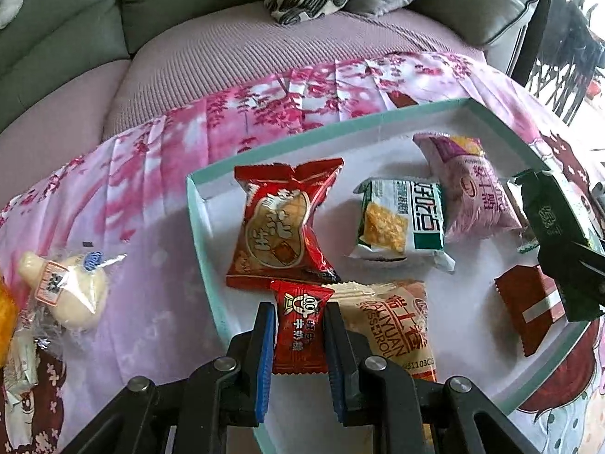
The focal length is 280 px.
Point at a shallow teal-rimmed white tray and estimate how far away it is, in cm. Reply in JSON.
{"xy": [200, 240], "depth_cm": 17.4}
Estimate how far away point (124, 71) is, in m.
0.584
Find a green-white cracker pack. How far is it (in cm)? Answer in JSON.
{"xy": [403, 221], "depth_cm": 15.9}
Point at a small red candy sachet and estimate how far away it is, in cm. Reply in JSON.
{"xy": [299, 327], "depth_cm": 11.4}
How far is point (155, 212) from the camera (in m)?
0.218
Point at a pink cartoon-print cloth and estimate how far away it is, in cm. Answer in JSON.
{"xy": [150, 180], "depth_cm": 23.9}
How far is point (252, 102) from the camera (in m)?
0.287
